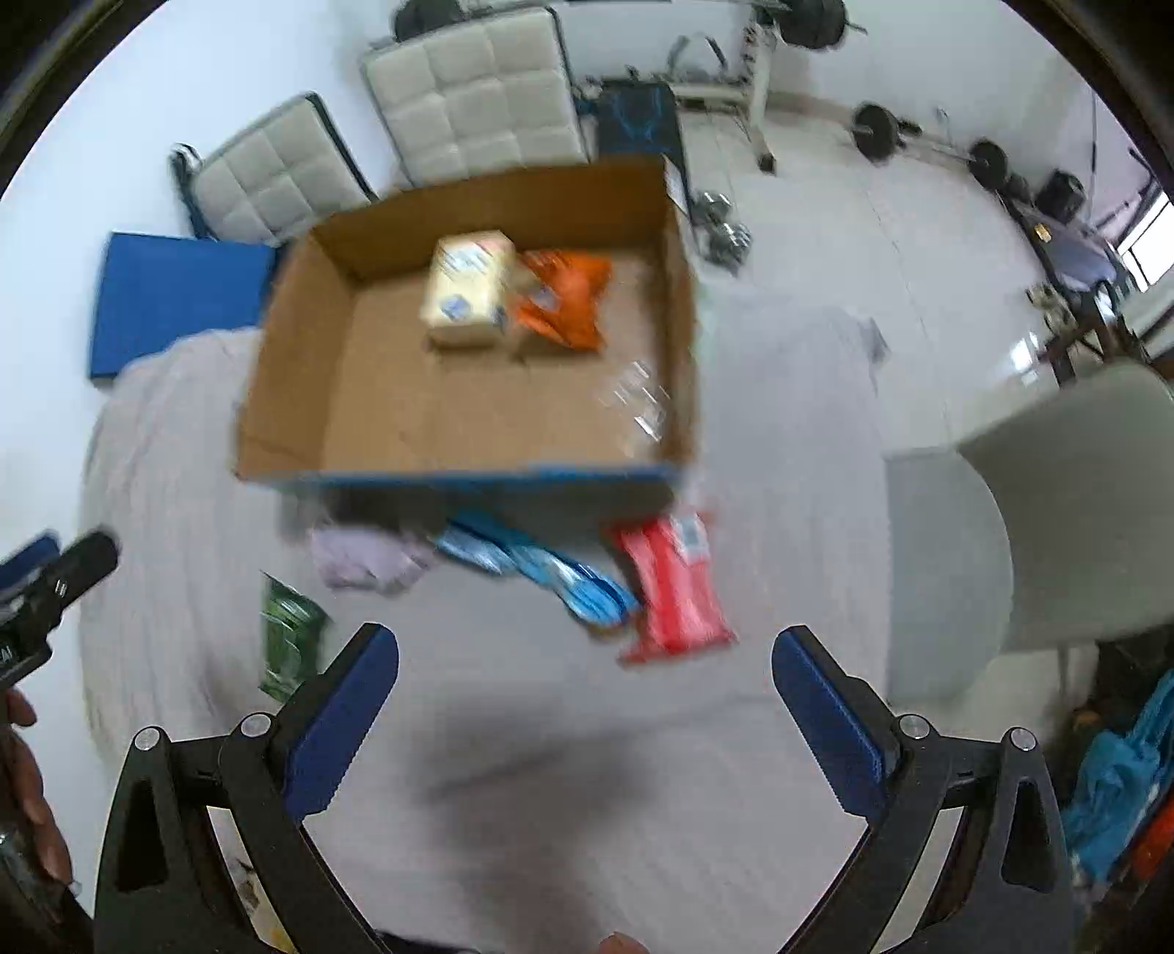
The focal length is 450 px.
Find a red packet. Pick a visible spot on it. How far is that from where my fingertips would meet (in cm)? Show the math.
Where the fingertips would meet: pixel (588, 622), depth ≈ 12.9 cm
Red packet: pixel (672, 588), depth ≈ 28.8 cm
Forward = object depth - fingertip depth = 28.8 - 12.9 = 15.9 cm
Right of the fingertips ≈ 5.6 cm
Down from the fingertips ≈ 2.3 cm
Total distance = √(forward² + right² + down²) = √(15.9² + 5.6² + 2.3²) = 17.0 cm
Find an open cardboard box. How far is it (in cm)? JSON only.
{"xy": [382, 412], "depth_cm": 36.1}
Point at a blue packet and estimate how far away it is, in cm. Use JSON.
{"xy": [544, 569], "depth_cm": 31.7}
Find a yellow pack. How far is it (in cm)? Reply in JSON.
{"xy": [470, 290], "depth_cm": 32.3}
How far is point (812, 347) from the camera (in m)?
0.335
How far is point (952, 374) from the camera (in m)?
0.997
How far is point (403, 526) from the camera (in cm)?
33.9
